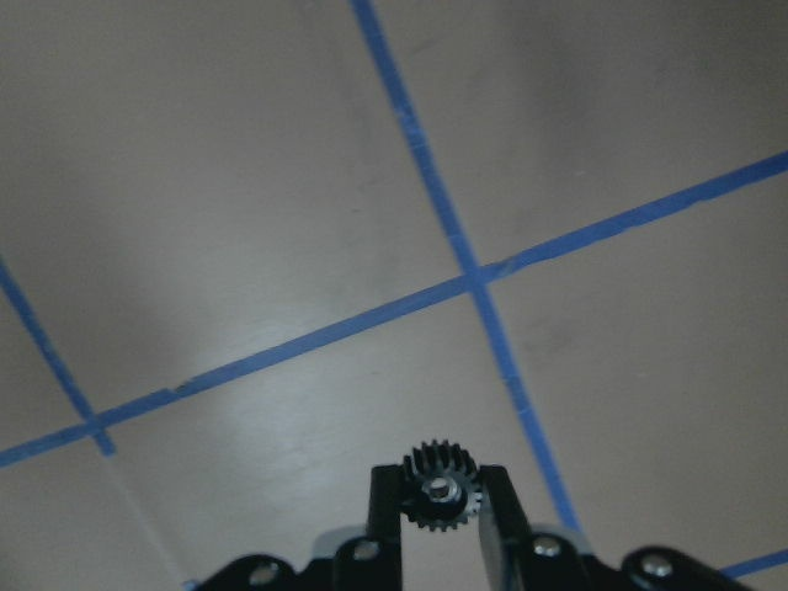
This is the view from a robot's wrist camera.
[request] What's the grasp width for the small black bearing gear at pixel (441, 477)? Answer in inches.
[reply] Approx. 0.7 inches
